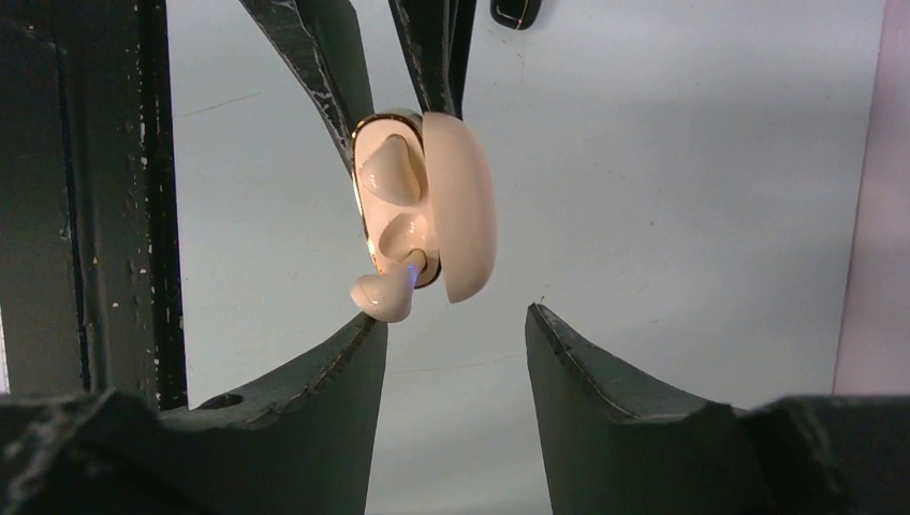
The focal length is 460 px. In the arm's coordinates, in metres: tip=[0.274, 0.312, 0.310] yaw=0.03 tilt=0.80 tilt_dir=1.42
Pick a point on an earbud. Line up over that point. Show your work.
Earbud: pixel (380, 292)
Spot straight below the gripper: (402, 245)
Offset right in the picture: about -0.024 m
Offset up in the picture: about 0.011 m, ignoring height (the point only appears below the landing spot because of the viewpoint)
Picture right, in the arm's axes = (cos(yaw), sin(yaw)) = (cos(0.03), sin(0.03)) = (1.000, 0.030)
Picture up, in the arm's axes = (-sin(yaw), cos(yaw)) = (-0.030, 1.000)
Move = offset right * picture right + offset up * picture up = -0.024 * (1.000, 0.030) + 0.011 * (-0.030, 1.000) = (-0.024, 0.010) m
Goal = tip + move = (0.274, 0.312) + (-0.024, 0.010) = (0.250, 0.322) m
Length of the move = sqrt((-0.024)^2 + 0.010^2) = 0.026 m
Lined up already (within 0.02 m)? 0.026 >= 0.02, so no
